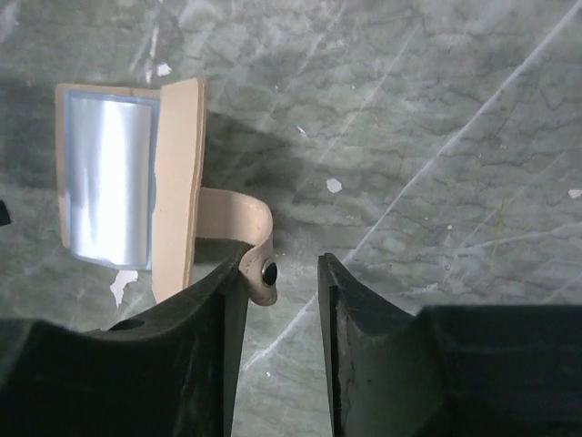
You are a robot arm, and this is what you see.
> So is the snapped-shut tan card holder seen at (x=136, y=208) left of the fingers, or right of them?
left
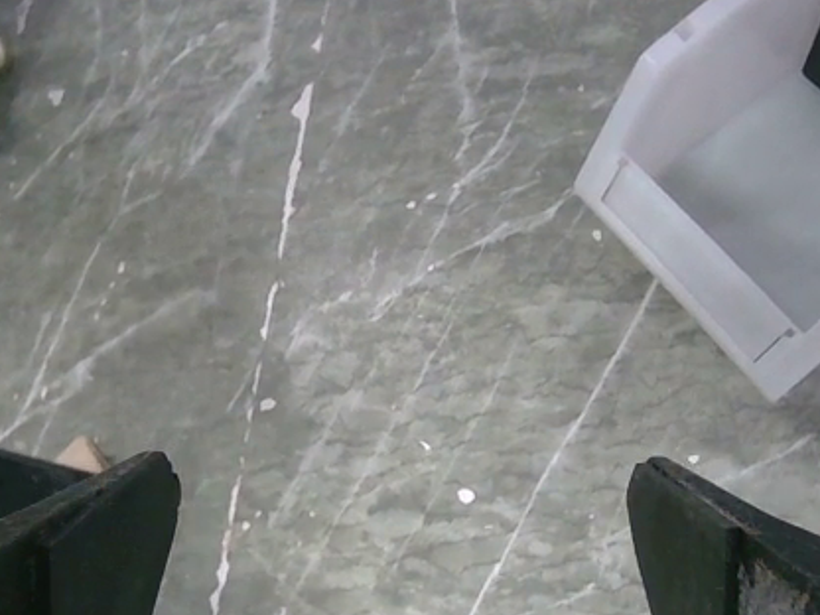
> So is the white box-like tray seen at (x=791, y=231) left of the fingers, or right of them?
right
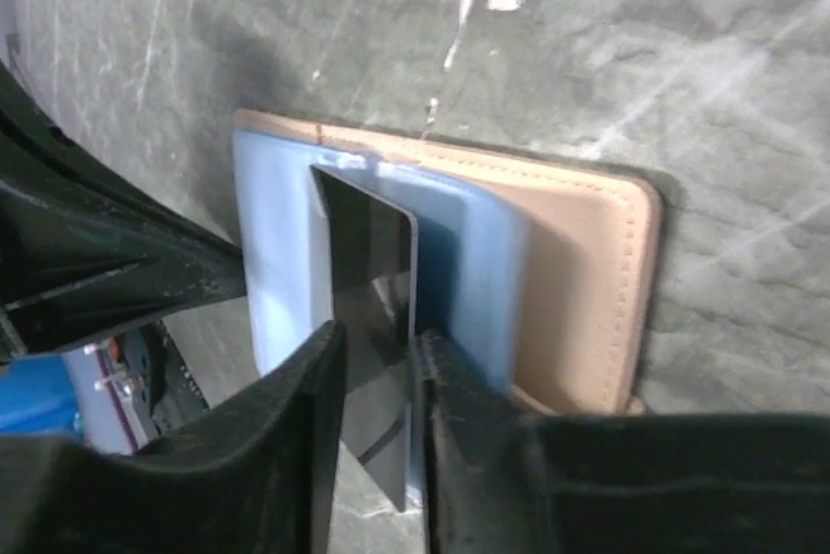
> So is the tan card holder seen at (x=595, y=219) left of the fingers, or right of them?
right
